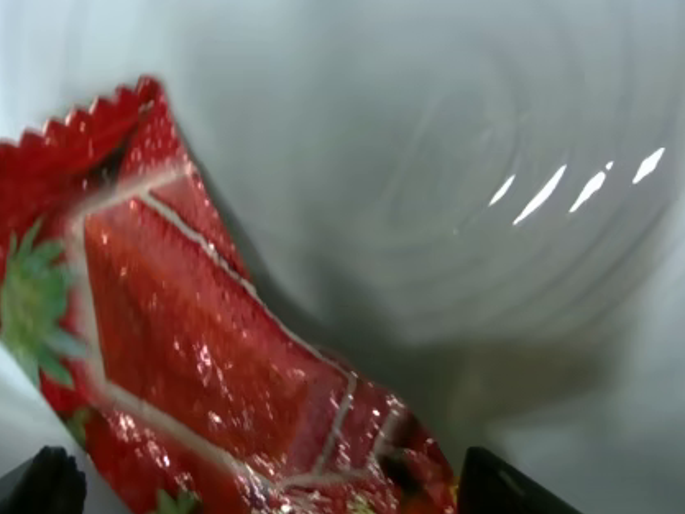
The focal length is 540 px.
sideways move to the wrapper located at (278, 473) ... 0.2 centimetres to the right
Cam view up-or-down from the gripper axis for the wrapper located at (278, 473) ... Up
